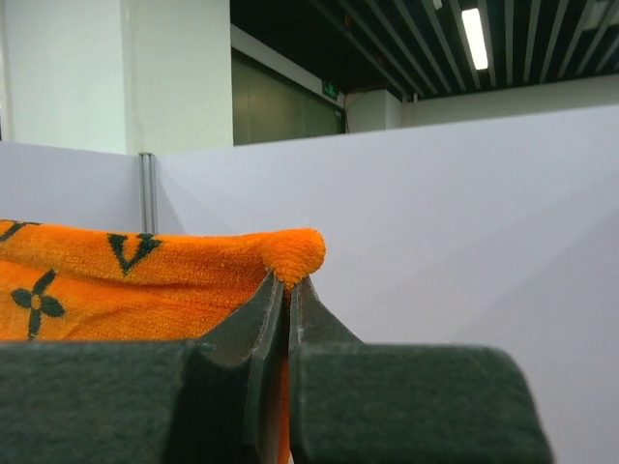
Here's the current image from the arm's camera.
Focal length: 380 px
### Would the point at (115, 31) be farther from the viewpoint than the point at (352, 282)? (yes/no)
Yes.

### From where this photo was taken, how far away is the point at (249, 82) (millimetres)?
2865 millimeters.

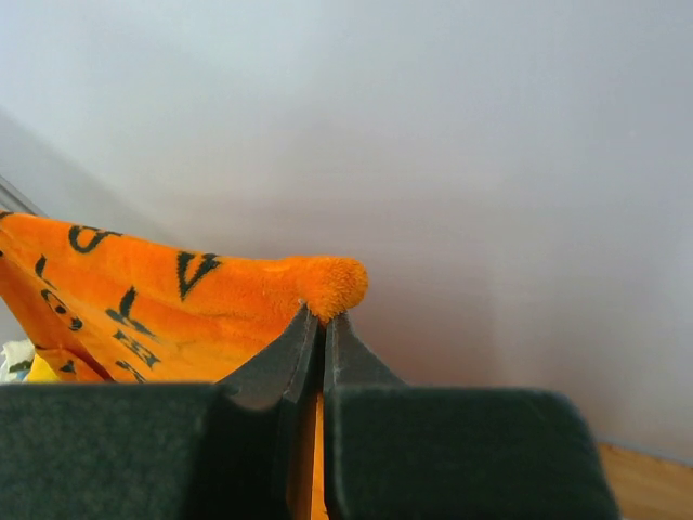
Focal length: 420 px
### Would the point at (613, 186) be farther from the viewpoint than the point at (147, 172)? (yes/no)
No.

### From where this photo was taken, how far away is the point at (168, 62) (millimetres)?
305 millimeters.

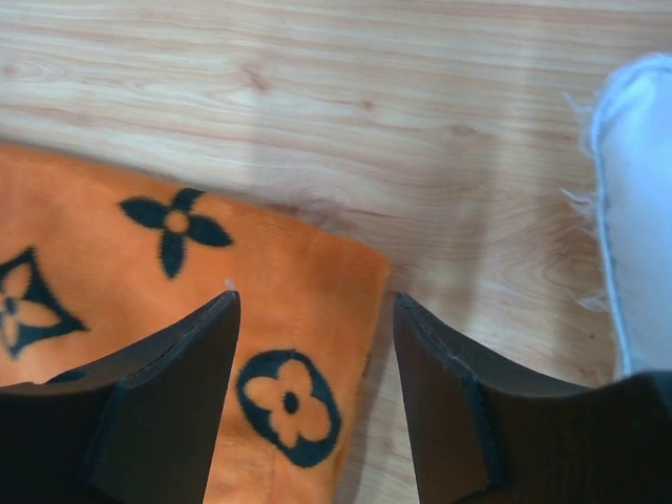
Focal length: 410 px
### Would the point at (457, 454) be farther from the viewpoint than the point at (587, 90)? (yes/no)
No.

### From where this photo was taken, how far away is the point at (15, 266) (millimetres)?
207 millimeters.

